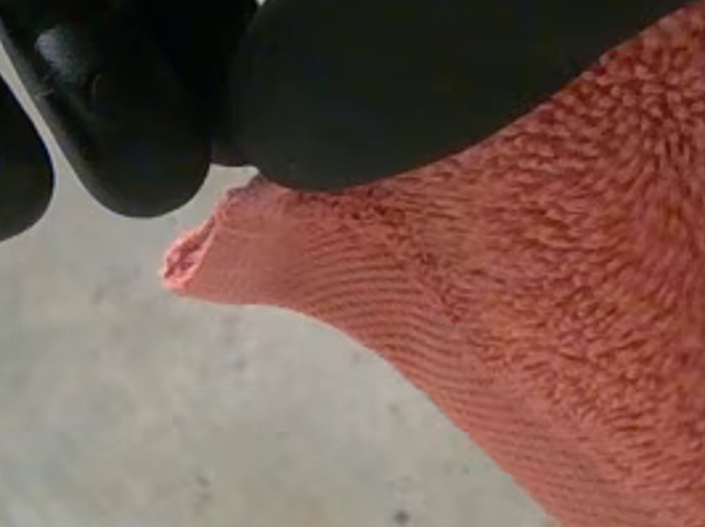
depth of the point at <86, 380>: 72.8 cm
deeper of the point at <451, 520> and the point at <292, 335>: the point at <292, 335>
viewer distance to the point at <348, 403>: 64.2 cm
